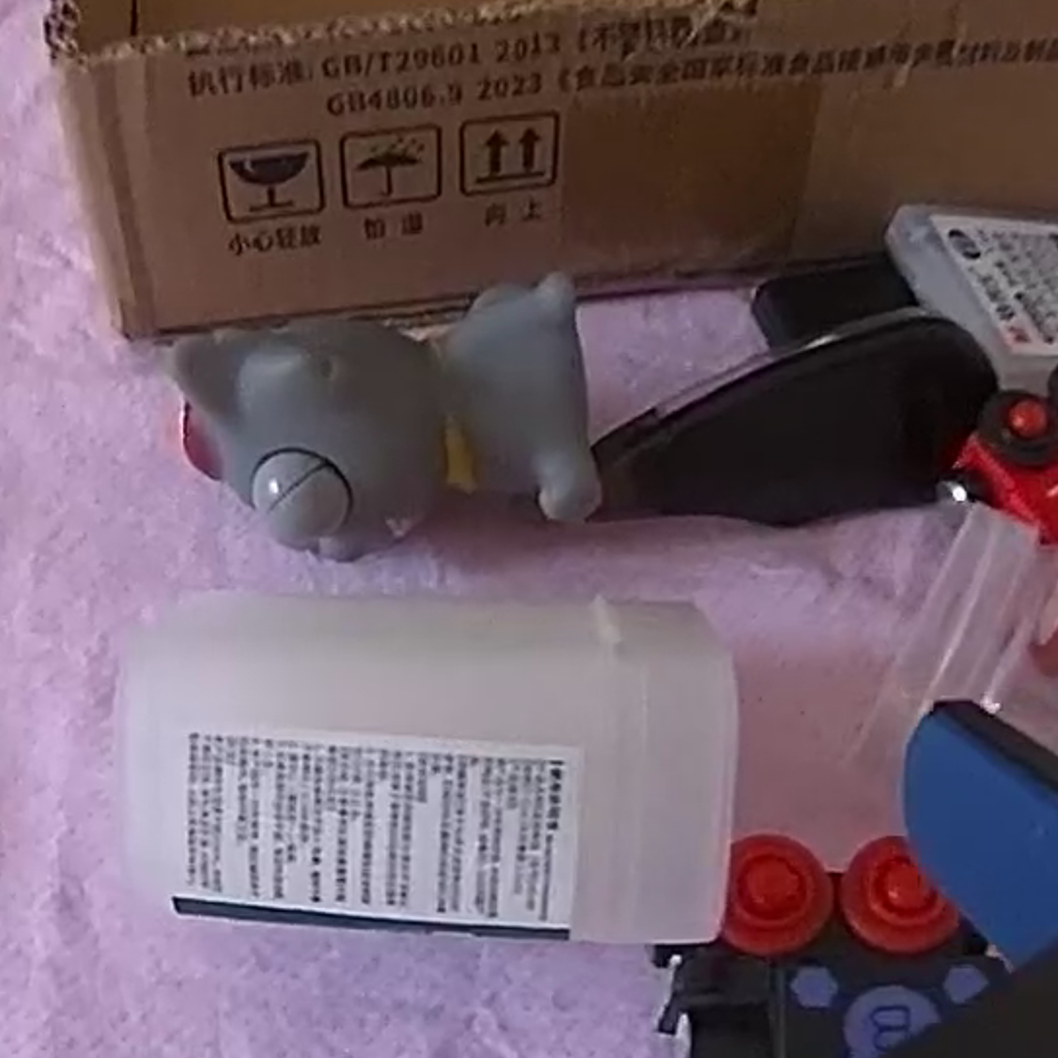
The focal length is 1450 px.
Input: Work out how far the white plastic bottle seen at (326, 760) is from the camera's viewpoint.
Output: 181 millimeters
Input: Work out how far the cardboard box seen at (542, 47) is from the camera's viewpoint.
Output: 273 millimeters
Input: Measure the white plastic bottle seen at (326, 760) for me, longest side.
Output: 80 millimeters
Input: Checking: how far is the cardboard box seen at (542, 47) from the white plastic bottle seen at (326, 760)?
Output: 149 millimeters
Input: The white plastic bottle seen at (326, 760): how wide?
Output: 45 millimeters
